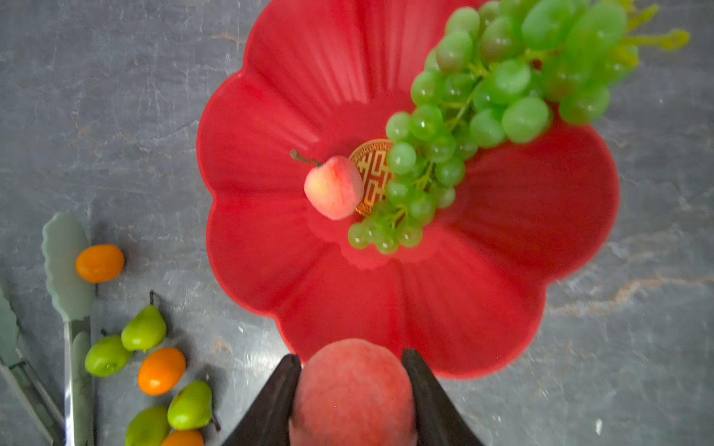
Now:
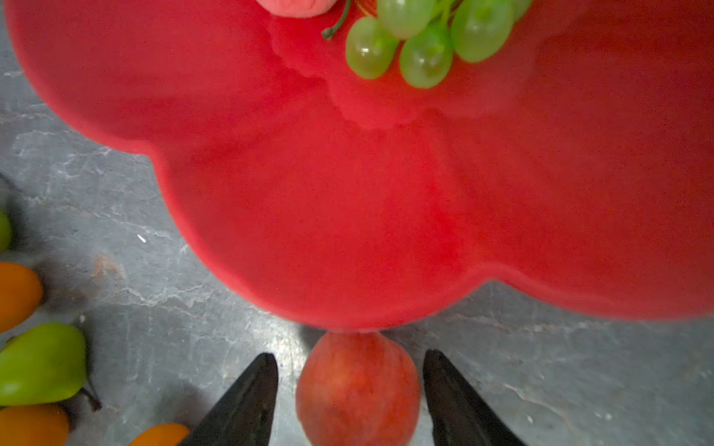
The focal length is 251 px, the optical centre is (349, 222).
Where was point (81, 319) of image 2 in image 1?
[207, 377]
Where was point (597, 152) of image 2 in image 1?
[462, 295]
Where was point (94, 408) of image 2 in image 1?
[217, 430]
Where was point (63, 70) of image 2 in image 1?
[231, 277]
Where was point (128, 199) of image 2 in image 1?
[232, 307]
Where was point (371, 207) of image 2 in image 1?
[364, 323]
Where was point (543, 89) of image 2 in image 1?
[446, 251]
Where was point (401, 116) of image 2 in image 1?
[378, 262]
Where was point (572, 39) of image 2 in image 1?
[458, 225]
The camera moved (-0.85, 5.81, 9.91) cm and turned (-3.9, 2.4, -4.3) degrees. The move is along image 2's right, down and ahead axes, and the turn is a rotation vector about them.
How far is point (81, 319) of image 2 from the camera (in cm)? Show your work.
Match in image 1: (207, 377)
Lens distortion: small, but non-square pixels can throw off triangulation
Estimated depth ≈ 13.0 cm
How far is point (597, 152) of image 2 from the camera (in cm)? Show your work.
Match in image 1: (462, 295)
Lens distortion: small
With the camera's turn undone = (462, 295) rotated by (3.9, -2.4, 4.3) degrees = (443, 283)
Parallax in x = 443 - 597 = -154 px
Pixels from centre = 443 - 349 = 94 px
Depth = (focal length · move right - pixels from centre · move ahead) / parallax = (251 · (-0.85) - 94 · 9.91) / (-154) = (-213.35 - 931.54) / (-154) = -1144.89 / (-154) = 7.4 cm
